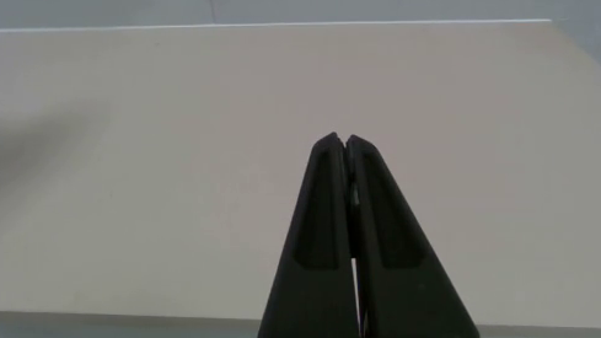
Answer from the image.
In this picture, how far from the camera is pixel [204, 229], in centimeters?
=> 35.4
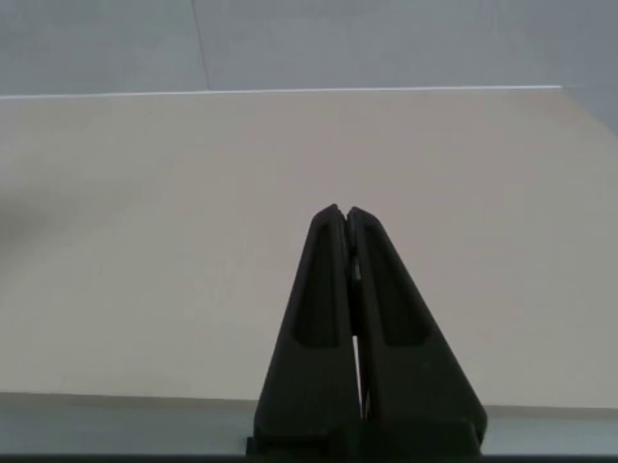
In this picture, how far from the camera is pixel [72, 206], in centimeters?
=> 45.1
